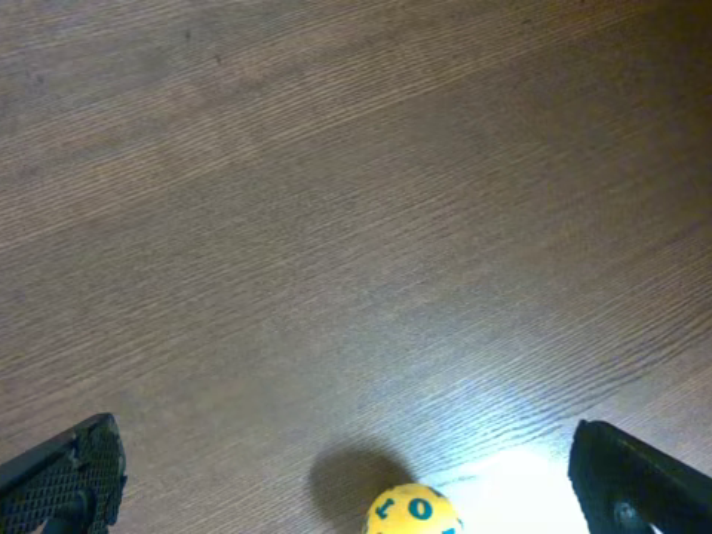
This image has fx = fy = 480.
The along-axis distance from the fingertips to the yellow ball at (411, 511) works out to 0.126m.
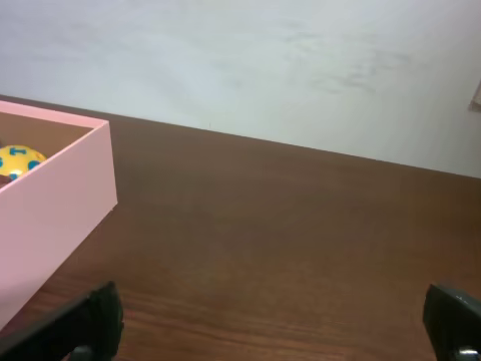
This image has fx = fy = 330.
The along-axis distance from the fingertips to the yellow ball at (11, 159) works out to 0.215m.
